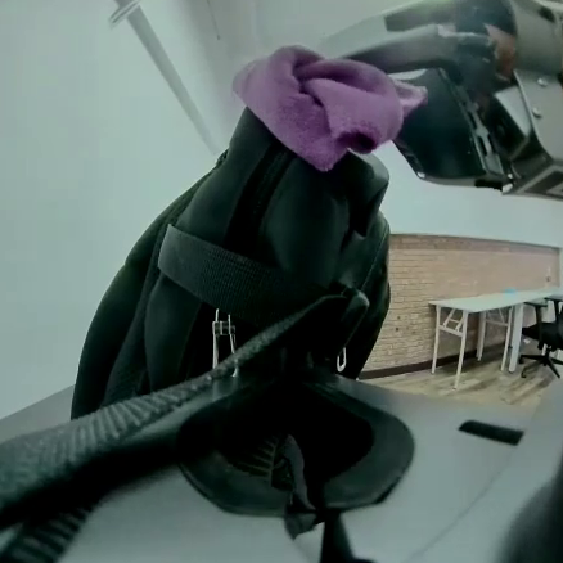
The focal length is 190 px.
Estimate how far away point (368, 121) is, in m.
0.068
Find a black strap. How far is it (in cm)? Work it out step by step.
Pixel: (260, 293)
Endpoints: (227, 312), (249, 258)
Size in the image = √((249 - 227)² + (312 - 258)²) = 58 px
Real size ≈ 2.7 cm
Depth = focal length · real size / size in the image = 190 · 2.7 / 58 = 8.8 cm
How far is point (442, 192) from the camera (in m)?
1.681
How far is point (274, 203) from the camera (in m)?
0.091
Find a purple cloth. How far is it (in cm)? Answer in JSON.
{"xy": [325, 108], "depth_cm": 7.0}
